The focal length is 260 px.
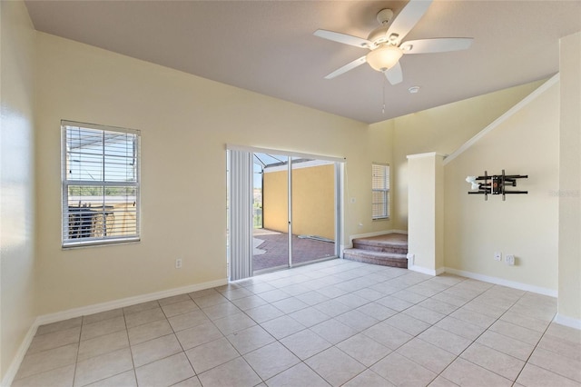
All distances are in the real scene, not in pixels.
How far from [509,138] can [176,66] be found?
4754 mm

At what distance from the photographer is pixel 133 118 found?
126 inches

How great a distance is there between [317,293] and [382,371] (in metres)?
1.61

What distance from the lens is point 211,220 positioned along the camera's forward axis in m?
3.81

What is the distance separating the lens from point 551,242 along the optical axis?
3.41 meters

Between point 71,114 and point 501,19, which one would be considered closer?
point 501,19

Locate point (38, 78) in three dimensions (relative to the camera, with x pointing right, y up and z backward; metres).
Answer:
(-2.63, 1.20, -2.70)

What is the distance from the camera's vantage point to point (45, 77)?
2.73 metres

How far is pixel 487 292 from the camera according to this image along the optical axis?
3.57m

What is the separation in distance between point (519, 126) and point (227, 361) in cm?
467

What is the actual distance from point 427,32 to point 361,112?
260 cm

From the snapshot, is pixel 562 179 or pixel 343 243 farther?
pixel 343 243

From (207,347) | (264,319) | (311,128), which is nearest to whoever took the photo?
(207,347)

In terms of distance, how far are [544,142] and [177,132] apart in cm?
491

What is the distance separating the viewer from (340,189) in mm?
5688

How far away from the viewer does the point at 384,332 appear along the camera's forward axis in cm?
253

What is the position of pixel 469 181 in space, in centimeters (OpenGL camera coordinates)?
(273, 19, -394)

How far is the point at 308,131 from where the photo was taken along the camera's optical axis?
16.3ft

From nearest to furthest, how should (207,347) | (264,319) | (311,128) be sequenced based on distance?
1. (207,347)
2. (264,319)
3. (311,128)

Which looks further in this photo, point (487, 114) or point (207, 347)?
point (487, 114)

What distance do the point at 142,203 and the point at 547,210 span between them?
528 cm

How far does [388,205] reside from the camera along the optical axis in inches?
266

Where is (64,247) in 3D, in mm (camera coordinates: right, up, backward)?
(-2465, -590, -2826)
